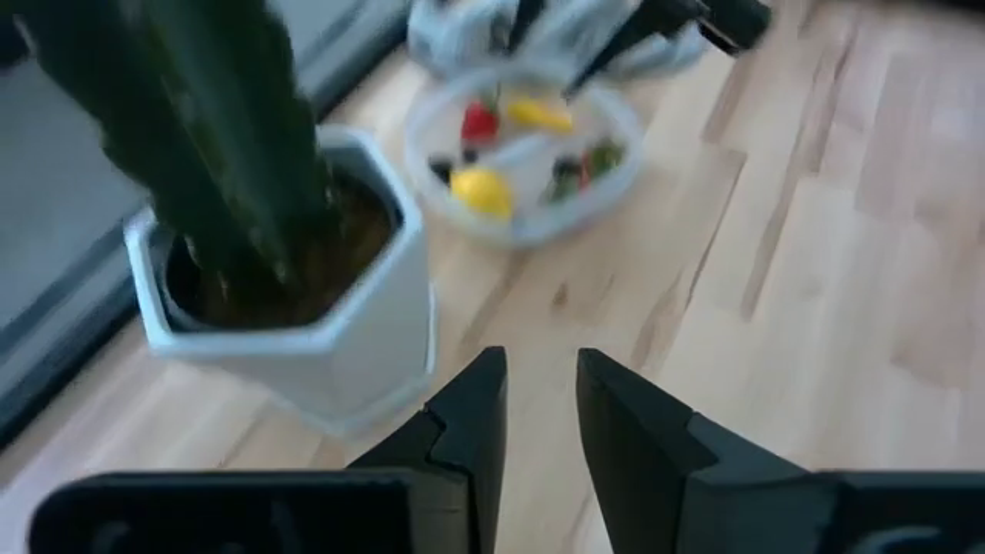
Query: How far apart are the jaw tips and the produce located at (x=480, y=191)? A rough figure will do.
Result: 30cm
